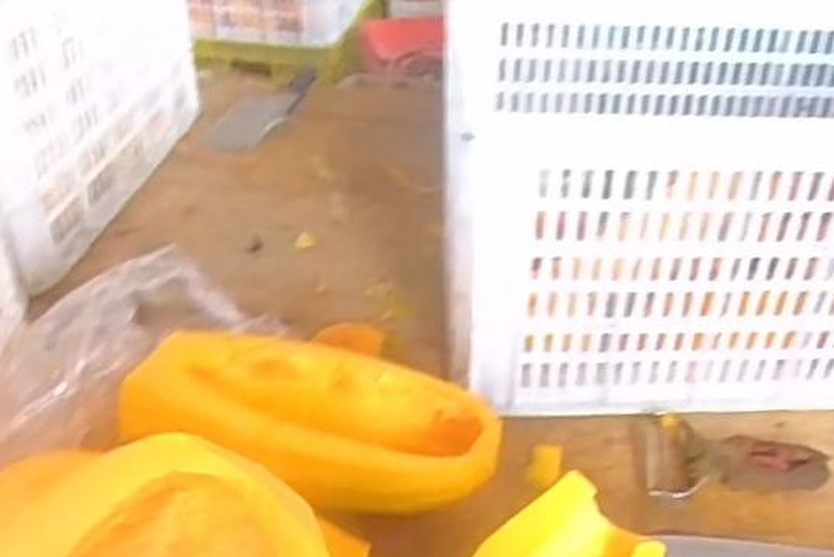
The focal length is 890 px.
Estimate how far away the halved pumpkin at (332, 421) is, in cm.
68.2
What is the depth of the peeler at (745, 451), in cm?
76.5
